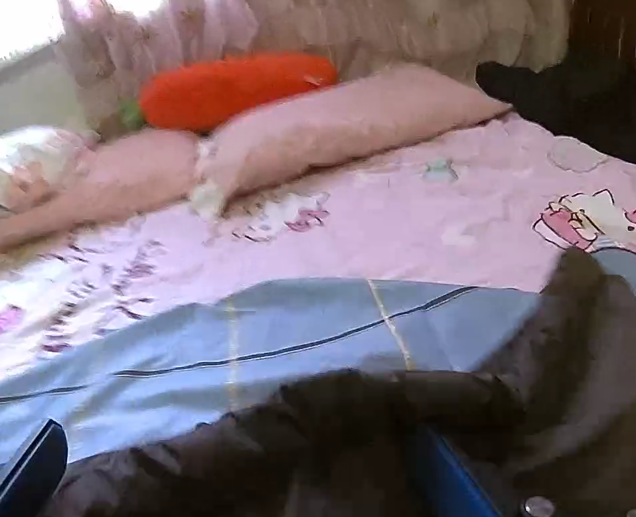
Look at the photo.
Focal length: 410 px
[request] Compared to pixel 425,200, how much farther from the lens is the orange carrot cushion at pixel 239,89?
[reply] about 31.2 centimetres
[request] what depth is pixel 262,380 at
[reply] about 35.5 centimetres
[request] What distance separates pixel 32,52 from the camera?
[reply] about 84.8 centimetres
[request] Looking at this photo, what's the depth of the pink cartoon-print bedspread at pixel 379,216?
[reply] about 57.4 centimetres
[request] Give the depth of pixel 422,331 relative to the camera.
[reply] about 37.0 centimetres
